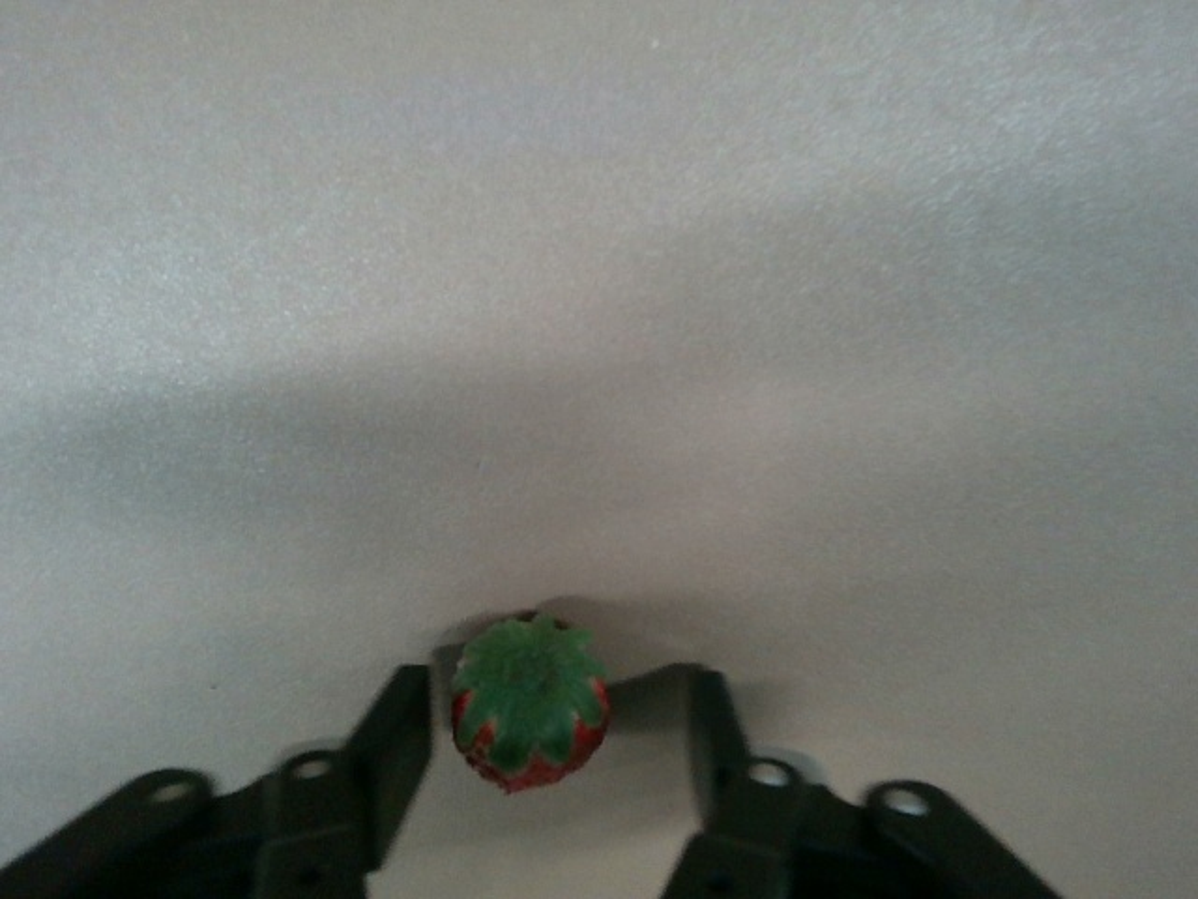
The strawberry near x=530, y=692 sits 132 millimetres from the camera.
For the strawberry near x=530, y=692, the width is 29 millimetres.
